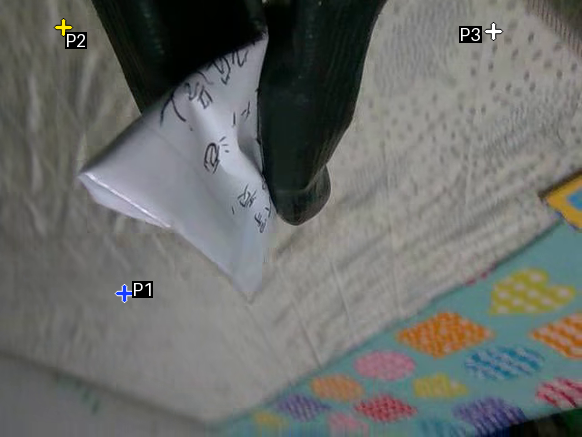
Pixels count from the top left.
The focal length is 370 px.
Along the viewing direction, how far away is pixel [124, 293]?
Around 76.1 cm

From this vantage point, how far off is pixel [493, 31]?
Around 35.4 cm

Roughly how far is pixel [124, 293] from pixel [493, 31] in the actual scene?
Around 75.3 cm

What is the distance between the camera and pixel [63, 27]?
Around 40.8 cm

